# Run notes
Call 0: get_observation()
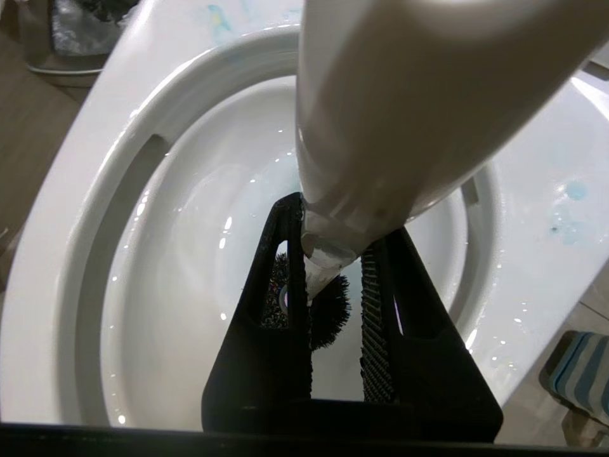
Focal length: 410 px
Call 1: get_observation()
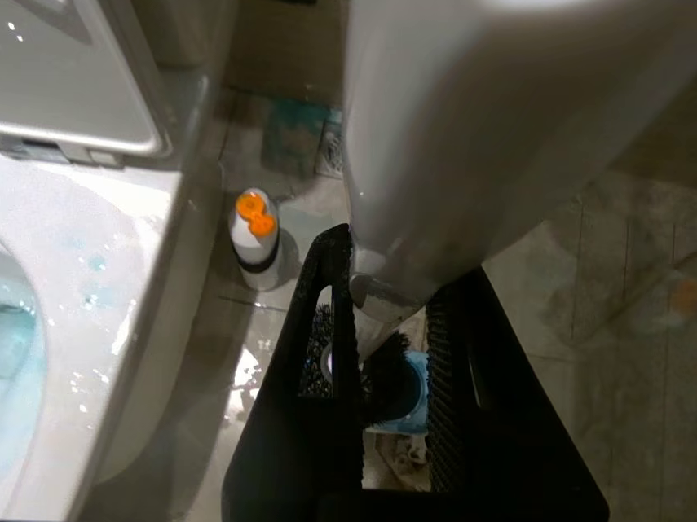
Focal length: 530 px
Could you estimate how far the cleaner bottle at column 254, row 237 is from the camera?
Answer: approximately 23.7 inches
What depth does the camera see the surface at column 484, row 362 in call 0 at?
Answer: approximately 10.7 inches
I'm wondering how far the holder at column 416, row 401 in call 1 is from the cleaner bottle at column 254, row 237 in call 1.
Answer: approximately 10.9 inches
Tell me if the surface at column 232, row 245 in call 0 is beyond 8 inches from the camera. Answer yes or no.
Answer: yes
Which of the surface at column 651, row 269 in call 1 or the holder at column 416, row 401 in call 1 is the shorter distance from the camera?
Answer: the holder at column 416, row 401 in call 1
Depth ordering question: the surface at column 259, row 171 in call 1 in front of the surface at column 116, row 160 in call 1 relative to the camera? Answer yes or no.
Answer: no
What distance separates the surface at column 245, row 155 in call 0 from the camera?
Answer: approximately 16.5 inches
